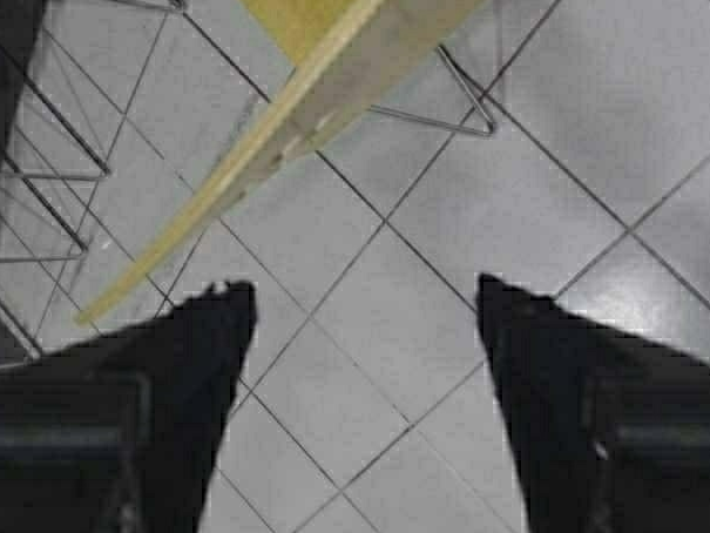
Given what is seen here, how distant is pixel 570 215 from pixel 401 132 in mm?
290

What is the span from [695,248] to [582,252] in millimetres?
158

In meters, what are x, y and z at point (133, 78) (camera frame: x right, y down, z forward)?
(-0.408, -0.348, 1.415)

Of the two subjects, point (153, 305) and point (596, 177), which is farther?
point (153, 305)

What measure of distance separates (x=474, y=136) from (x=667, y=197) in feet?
0.947

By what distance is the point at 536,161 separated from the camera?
1.092 metres

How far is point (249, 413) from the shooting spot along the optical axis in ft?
5.260

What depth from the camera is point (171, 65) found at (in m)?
1.354

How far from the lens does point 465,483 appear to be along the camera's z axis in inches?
53.79

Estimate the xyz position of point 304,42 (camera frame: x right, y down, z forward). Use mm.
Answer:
(-52, -229, 777)

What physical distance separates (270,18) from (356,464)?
3.167 feet

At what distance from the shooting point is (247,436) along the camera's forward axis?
1.631 m

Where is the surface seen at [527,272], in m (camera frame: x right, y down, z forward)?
(0.268, 0.010, 1.173)

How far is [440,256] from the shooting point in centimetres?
123.4

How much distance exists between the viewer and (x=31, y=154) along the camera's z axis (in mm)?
1656

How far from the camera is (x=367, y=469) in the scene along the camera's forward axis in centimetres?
148.6

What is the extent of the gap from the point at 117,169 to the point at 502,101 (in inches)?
32.23

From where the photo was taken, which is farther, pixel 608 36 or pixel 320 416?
pixel 320 416

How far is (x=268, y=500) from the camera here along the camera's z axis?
65.79 inches

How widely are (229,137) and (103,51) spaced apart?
0.308 meters
